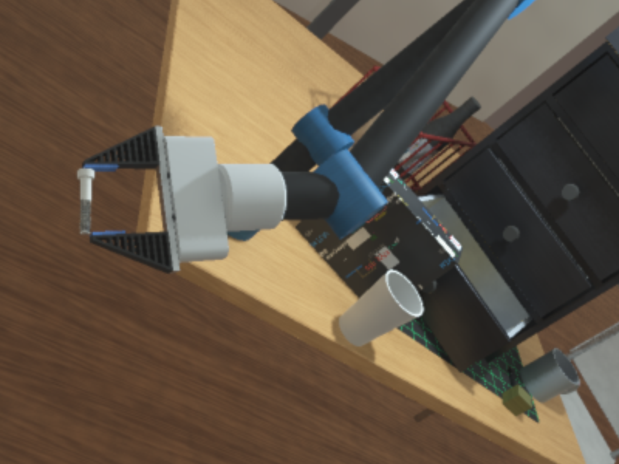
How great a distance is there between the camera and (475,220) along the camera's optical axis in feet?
4.254

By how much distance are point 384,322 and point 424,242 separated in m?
0.142

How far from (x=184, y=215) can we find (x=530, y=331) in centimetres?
88.1

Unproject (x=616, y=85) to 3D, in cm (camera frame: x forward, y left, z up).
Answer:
(116.2, -48.3, 23.0)

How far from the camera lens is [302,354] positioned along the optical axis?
8.102 feet

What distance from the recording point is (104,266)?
6.724 feet

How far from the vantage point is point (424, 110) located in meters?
0.711

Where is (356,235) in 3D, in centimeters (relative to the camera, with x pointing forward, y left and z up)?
(109.1, -7.0, -0.6)

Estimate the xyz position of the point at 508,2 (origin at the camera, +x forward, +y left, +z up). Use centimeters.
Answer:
(83.1, -22.3, 25.8)

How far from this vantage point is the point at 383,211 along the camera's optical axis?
3.492 ft

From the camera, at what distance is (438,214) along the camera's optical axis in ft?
4.593

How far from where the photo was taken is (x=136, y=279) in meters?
2.114

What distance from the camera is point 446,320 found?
3.906 ft

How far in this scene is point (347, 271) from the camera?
111.8cm
